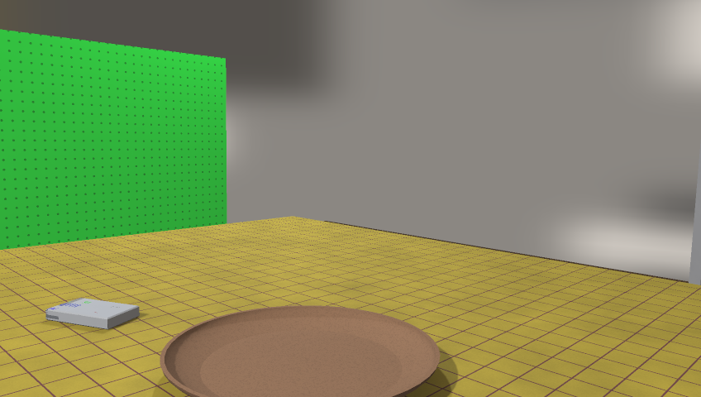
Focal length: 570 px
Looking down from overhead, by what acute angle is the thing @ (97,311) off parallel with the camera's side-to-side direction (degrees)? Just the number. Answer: 19
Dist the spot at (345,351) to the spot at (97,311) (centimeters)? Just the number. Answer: 17.9
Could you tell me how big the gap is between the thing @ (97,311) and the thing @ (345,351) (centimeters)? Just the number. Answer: 7.1
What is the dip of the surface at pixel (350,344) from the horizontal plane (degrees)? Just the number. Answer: 0
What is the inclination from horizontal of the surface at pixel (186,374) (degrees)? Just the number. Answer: 21
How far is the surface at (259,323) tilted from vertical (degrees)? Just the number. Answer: 66
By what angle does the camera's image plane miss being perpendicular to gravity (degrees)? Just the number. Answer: 84
